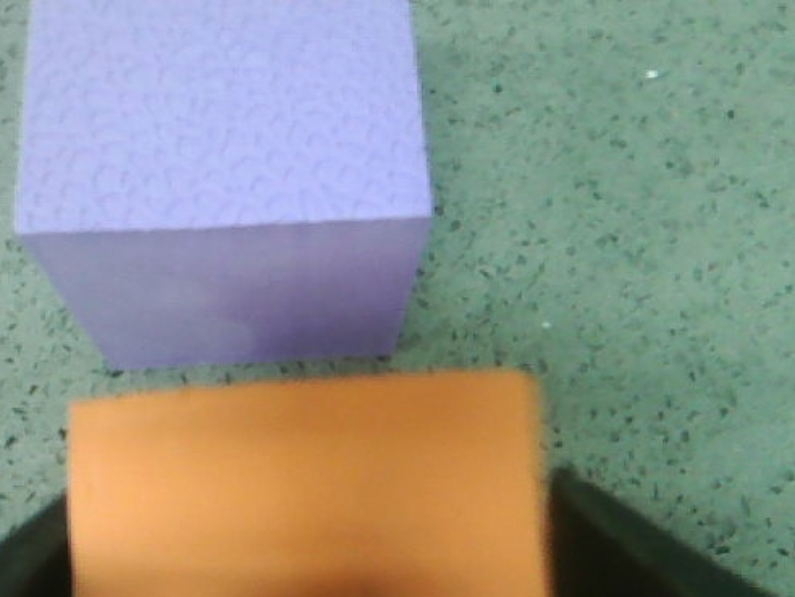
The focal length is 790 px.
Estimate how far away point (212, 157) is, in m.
0.117
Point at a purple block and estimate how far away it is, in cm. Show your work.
Location: (222, 193)
Opposite edges: (18, 184), (429, 184)
Size in pixels = 429 - 18 = 411 px
True size: about 6.0 cm
Depth = focal length * true size / size in pixels = 790 * 6.0 / 411 = 11.5 cm
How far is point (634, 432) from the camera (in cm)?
16.4
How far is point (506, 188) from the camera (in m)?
0.184
